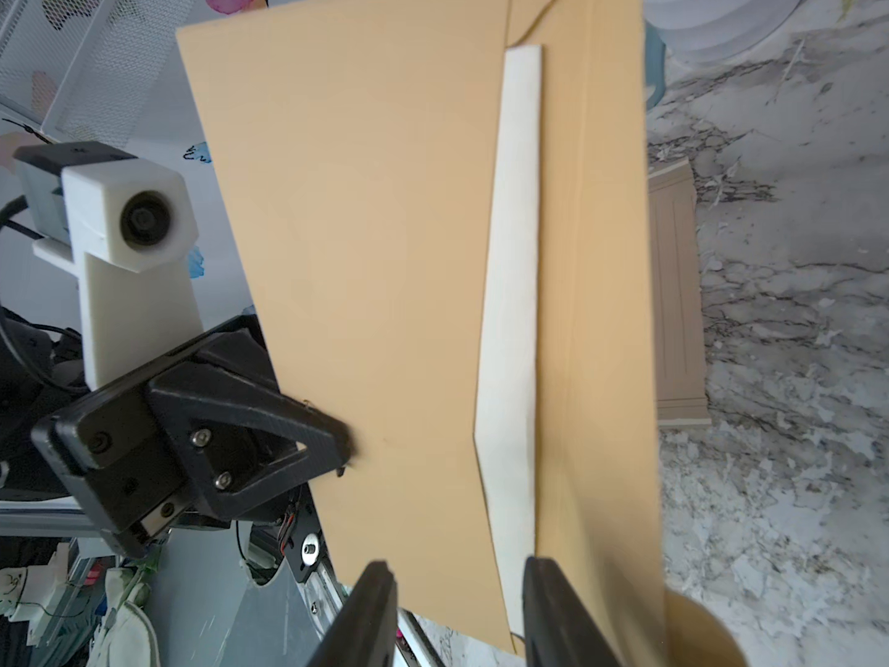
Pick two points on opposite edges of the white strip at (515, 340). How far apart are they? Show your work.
Real span ≈ 1.5 cm
Opposite edges: (480, 340), (536, 341)
Span in pixels = √((536 − 480)² + (341 − 340)²) = 56 px
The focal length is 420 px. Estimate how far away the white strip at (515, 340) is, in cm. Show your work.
Depth = focal length × real span / span in pixels = 420 × 1.5 / 56 = 11.2 cm
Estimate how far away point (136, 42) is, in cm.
39.4
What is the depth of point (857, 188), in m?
0.237
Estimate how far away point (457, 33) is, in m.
0.085
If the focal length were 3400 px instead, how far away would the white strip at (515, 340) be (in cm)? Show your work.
Depth = focal length × real span / span in pixels = 3400 × 1.5 / 56 = 91.1 cm
